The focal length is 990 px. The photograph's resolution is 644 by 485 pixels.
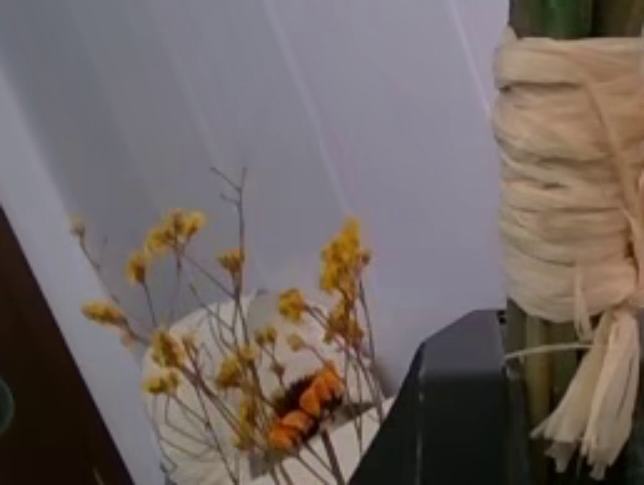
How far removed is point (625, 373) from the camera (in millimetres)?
72

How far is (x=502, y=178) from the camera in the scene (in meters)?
0.079

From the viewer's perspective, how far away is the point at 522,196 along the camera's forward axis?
0.249ft

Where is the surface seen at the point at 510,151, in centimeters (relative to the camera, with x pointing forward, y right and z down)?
(7.7, 1.5, -0.7)

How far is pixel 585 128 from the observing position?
72mm

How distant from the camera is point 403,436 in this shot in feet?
0.232

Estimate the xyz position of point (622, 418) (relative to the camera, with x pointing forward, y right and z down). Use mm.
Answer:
(72, 23, 13)

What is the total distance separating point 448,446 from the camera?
6.8cm

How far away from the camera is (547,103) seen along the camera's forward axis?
7.4 centimetres

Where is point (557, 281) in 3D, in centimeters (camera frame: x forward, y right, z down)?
(7.5, 1.8, 0.3)

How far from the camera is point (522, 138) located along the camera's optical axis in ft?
0.246

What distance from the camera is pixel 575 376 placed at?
7.4 cm
